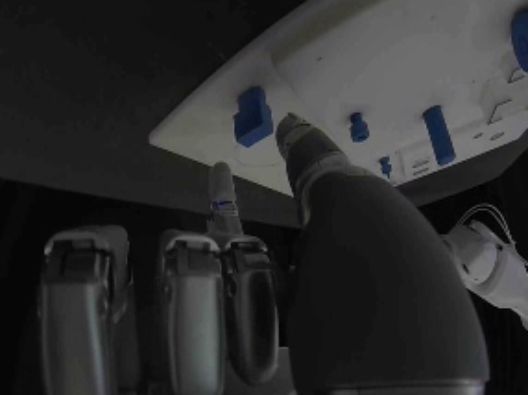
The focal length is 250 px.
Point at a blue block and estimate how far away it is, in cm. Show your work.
Pixel: (252, 115)
Edge pixels: (232, 118), (271, 113)
Apparent size = sqrt((271 - 232)^2 + (118 - 113)^2) = 39 px
Actual size: about 2.4 cm
Depth = focal length * actual size / apparent size = 250 * 2.4 / 39 = 15.4 cm
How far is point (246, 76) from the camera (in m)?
0.135
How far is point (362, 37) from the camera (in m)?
0.105
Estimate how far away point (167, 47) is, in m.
0.113
